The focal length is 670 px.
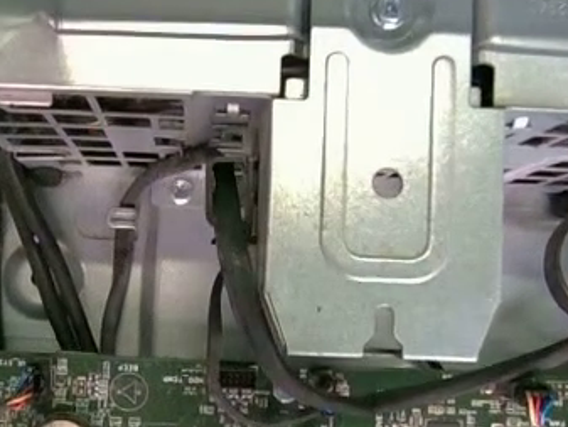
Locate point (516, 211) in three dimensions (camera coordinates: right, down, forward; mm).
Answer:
(80, 0, 248)

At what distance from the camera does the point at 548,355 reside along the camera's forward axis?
0.214 meters

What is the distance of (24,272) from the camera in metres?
0.222

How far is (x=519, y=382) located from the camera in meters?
0.214

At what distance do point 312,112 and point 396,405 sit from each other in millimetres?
107

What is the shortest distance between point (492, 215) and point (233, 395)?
0.106 metres

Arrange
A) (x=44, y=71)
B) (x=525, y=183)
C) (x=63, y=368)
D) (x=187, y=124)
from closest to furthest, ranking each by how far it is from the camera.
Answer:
(x=44, y=71), (x=187, y=124), (x=63, y=368), (x=525, y=183)

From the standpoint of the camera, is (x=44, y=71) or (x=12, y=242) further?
(x=12, y=242)

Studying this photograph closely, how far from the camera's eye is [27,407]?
7.93 inches

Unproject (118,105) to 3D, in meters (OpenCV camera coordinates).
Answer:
(-0.038, -0.024, 0.151)

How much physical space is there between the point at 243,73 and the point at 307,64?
0.045 feet

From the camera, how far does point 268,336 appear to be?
0.146 m

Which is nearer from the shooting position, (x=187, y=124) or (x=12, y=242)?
(x=187, y=124)

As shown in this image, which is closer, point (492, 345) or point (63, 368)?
point (63, 368)

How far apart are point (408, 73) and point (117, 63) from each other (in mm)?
60

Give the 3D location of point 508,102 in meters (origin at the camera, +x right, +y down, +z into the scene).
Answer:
(0.046, -0.023, 0.150)

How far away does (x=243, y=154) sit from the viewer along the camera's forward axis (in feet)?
0.537

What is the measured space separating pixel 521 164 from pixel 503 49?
65 mm

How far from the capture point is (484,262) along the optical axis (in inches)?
5.62

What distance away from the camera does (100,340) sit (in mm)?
223

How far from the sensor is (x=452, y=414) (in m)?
0.221

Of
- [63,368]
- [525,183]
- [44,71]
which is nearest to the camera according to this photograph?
[44,71]

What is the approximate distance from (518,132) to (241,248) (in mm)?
73
